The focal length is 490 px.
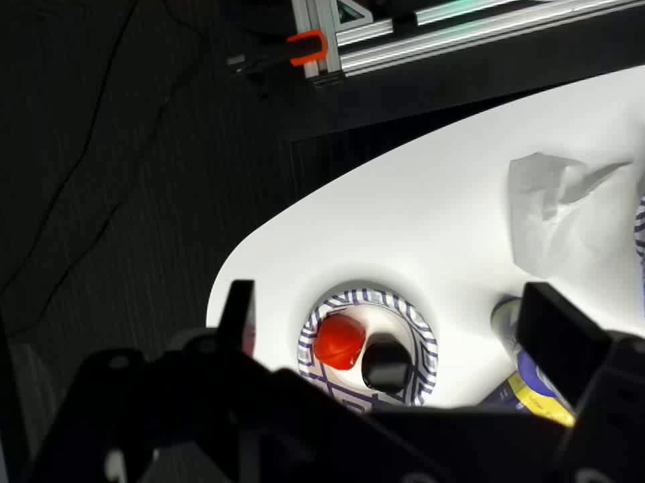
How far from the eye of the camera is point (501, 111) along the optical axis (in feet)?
1.725

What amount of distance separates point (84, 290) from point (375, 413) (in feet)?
5.354

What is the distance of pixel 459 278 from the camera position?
54.9 cm

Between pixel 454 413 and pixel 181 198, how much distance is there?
1.420 m

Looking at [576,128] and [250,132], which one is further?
[250,132]

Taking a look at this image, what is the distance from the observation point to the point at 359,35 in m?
0.550

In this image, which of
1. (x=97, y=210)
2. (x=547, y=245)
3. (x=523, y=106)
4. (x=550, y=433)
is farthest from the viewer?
(x=97, y=210)

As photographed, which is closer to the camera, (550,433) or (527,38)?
(550,433)

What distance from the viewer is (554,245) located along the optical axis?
19.12 inches

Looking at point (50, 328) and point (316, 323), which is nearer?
point (316, 323)

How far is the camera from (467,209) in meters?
0.541

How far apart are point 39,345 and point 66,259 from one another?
323 mm

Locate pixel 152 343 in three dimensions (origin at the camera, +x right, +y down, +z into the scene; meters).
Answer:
(-0.534, 0.320, 1.519)

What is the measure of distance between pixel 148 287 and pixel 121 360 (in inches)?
58.28

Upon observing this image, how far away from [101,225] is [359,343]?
121.0 centimetres

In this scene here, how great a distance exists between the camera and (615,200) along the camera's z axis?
0.488 meters

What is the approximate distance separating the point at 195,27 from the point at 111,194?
21.68 inches

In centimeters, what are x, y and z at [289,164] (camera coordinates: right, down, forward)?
(-9.2, -21.5, 137.3)

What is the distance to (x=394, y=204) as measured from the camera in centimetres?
55.3

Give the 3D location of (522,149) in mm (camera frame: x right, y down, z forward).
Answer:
(206, -96, 525)

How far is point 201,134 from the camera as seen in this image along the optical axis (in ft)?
4.598

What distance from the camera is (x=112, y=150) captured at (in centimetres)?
145.2

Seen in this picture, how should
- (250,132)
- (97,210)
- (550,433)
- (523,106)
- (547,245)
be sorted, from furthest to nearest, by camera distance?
(97,210) → (250,132) → (523,106) → (547,245) → (550,433)
